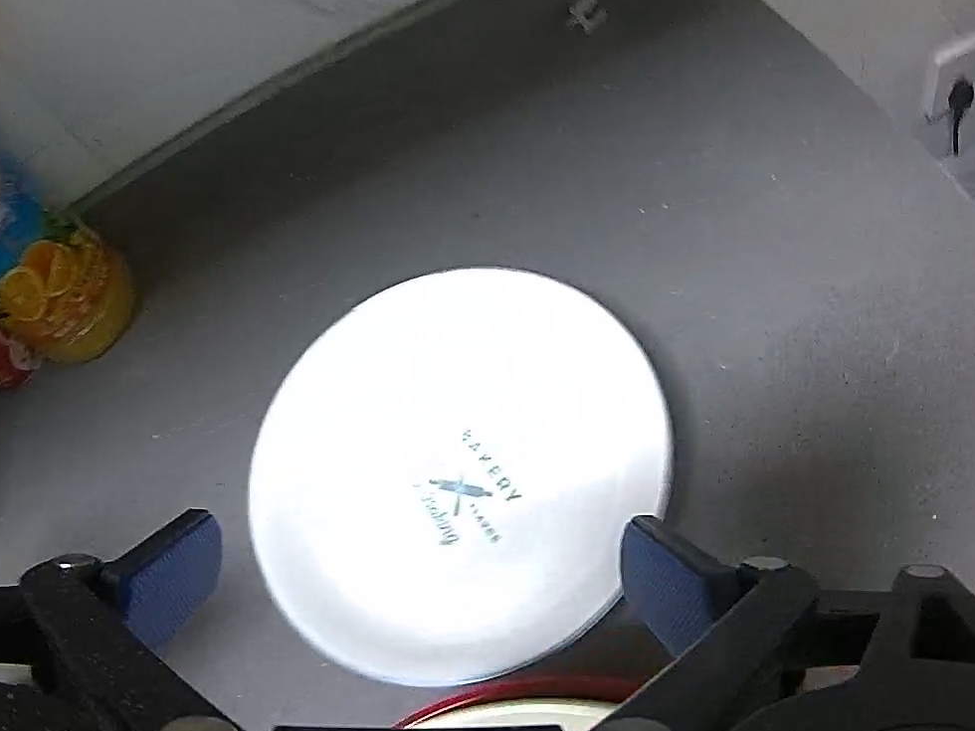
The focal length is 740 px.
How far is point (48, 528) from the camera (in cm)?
37.8
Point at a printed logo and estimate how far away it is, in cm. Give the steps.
Position in the image: (465, 474)
Endpoints: (436, 528), (502, 467)
Span in pixels = √((502 − 436)² + (528 − 467)²) = 90 px
Real span ≈ 3.7 cm
Depth = focal length × real span / span in pixels = 740 × 3.7 / 90 = 30.4 cm
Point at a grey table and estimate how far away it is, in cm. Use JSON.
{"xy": [848, 285], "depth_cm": 27.9}
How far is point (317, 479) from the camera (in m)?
0.31
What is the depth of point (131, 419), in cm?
39.1
